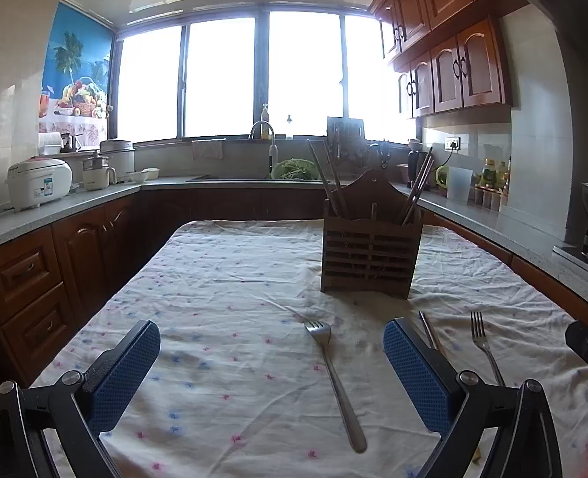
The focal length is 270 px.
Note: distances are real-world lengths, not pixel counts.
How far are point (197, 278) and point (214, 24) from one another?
7.712 ft

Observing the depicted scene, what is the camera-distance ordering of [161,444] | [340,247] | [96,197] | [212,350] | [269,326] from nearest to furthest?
[161,444] < [212,350] < [269,326] < [340,247] < [96,197]

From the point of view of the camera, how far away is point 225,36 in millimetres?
1770

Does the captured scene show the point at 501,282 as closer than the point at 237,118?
Yes

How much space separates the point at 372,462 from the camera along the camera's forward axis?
146 millimetres

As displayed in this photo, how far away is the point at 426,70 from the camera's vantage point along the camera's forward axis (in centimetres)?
131.9

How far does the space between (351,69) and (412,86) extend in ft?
1.974

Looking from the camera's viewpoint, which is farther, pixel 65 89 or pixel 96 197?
pixel 65 89

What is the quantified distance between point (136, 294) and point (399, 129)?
2219 mm

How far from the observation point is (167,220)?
4.694 feet

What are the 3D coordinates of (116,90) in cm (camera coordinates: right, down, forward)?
(-153.6, -134.3, 177.8)

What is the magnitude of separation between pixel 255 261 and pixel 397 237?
0.886 feet

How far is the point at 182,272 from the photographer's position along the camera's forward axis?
449mm

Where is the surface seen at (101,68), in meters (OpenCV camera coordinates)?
(-1.575, -1.462, 1.526)

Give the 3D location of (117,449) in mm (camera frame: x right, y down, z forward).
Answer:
(-130, 162, 128)

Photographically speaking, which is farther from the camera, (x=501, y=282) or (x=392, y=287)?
(x=501, y=282)

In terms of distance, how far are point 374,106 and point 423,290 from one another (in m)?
2.002

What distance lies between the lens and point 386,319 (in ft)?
1.110

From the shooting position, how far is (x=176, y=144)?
72.47 inches

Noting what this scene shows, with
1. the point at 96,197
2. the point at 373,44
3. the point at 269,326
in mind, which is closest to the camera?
the point at 269,326

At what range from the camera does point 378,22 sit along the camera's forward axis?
1.617 metres

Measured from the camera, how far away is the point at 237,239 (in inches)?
25.23

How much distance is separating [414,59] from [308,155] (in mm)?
1055
